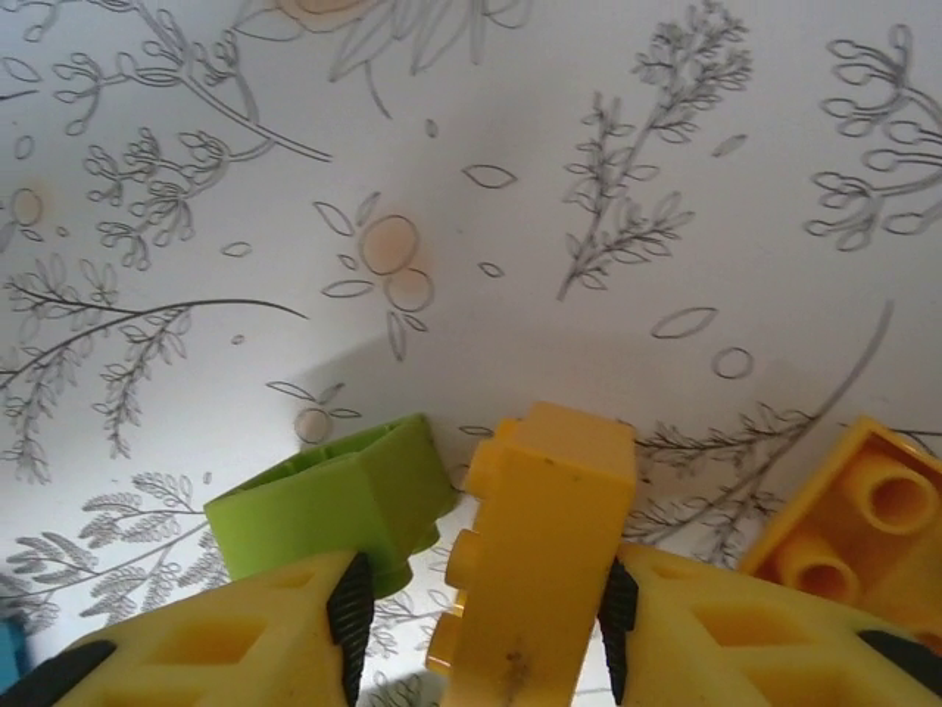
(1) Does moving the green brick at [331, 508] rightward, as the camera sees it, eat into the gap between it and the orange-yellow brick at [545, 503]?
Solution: yes
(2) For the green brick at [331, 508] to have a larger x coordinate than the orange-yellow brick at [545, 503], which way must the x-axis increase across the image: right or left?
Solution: left
